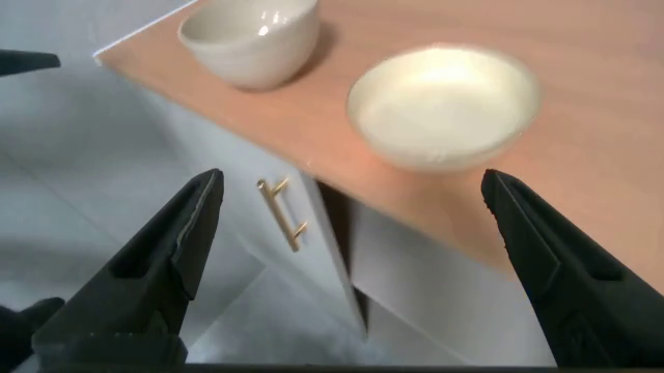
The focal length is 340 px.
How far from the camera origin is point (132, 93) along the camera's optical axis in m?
0.60

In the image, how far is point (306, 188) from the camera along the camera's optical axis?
0.37 metres

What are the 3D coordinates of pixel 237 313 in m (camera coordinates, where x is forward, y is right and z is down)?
(1.065, -0.294, 0.394)

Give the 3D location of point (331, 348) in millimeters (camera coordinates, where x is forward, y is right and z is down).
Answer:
(943, 0, 445)

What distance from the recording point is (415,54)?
305 mm

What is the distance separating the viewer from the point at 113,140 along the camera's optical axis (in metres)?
0.61

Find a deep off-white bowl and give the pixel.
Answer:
[249,35]

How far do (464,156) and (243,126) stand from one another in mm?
200

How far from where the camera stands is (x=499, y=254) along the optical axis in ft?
0.69

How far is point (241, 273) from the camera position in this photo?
106.5cm

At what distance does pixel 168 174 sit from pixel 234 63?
514 millimetres

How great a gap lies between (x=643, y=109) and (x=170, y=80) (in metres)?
0.47

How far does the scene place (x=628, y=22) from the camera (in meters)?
0.37

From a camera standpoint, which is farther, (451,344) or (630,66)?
(451,344)

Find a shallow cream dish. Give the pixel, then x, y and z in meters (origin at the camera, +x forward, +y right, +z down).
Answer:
(444,105), at (0.306, 0.101, -0.074)

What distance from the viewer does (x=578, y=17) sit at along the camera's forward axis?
0.39 m

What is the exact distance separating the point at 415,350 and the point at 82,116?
807 mm

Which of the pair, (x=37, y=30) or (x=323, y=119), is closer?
(x=323, y=119)

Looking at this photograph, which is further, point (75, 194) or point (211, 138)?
point (75, 194)
